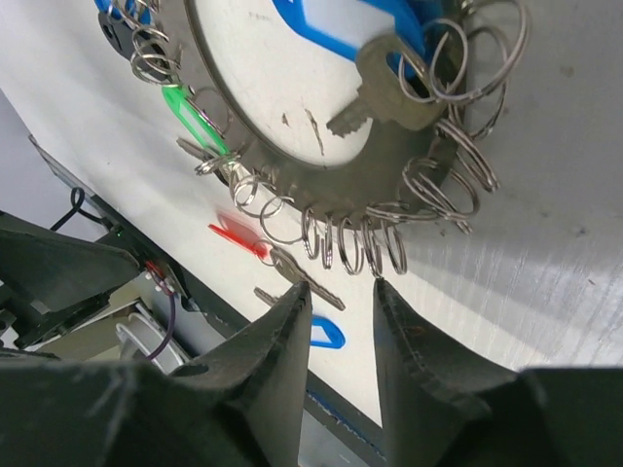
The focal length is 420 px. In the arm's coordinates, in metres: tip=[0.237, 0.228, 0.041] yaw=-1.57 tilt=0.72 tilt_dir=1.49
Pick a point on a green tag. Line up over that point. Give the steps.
Green tag: pixel (194, 122)
Going straight down, the gripper lands at: (386, 245)
Offset right in the picture ≈ -0.124 m
Offset up in the picture ≈ 0.004 m
Picture right, in the arm's axes = (cos(yaw), sin(yaw)) = (cos(-1.57), sin(-1.57)) = (0.001, -1.000)
Picture up, in the arm's axes = (-sin(yaw), cos(yaw)) = (1.000, 0.001)
Move = offset right * picture right + offset up * picture up = -0.124 * (0.001, -1.000) + 0.004 * (1.000, 0.001) = (0.004, 0.124) m
New position = tip + move = (0.237, 0.228) + (0.004, 0.124) = (0.241, 0.352) m
Distance to move = sqrt(0.004^2 + 0.124^2) = 0.124 m
Lined up to begin with (within 0.02 m)? 0.124 >= 0.02, so no
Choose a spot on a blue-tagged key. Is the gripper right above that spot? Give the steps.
Blue-tagged key: pixel (337, 23)
Going straight down, the gripper lands at: (386, 245)
Offset right in the picture ≈ -0.022 m
Offset up in the picture ≈ 0.077 m
Picture right, in the arm's axes = (cos(yaw), sin(yaw)) = (cos(-1.57), sin(-1.57)) = (0.001, -1.000)
Picture up, in the arm's axes = (-sin(yaw), cos(yaw)) = (1.000, 0.001)
Move = offset right * picture right + offset up * picture up = -0.022 * (0.001, -1.000) + 0.077 * (1.000, 0.001) = (0.077, 0.022) m
New position = tip + move = (0.237, 0.228) + (0.077, 0.022) = (0.314, 0.250) m
Distance to move = sqrt(0.077^2 + 0.022^2) = 0.080 m
Lined up (within 0.02 m)? 0.080 >= 0.02, so no
